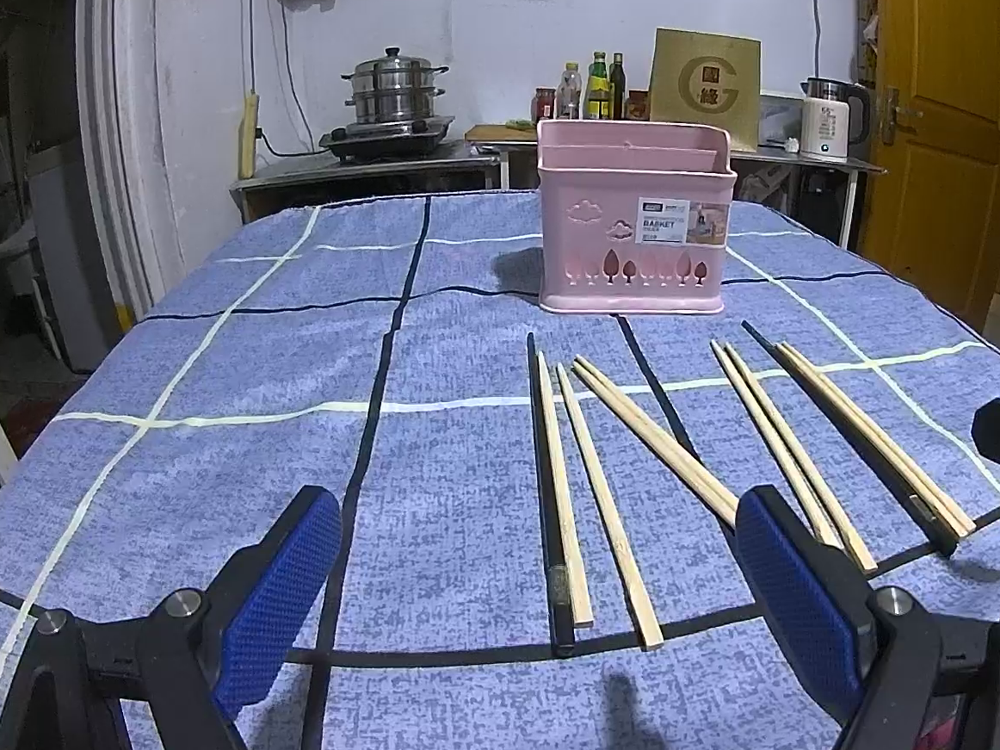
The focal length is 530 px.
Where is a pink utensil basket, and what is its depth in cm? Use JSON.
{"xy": [632, 222], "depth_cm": 37.2}
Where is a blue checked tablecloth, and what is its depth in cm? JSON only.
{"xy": [201, 430], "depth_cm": 26.4}
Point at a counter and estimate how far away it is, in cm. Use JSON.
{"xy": [373, 166], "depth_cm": 122.4}
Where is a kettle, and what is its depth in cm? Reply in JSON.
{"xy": [830, 120], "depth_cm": 120.4}
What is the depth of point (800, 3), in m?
1.422
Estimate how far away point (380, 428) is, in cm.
27.1
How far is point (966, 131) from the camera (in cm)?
125.8
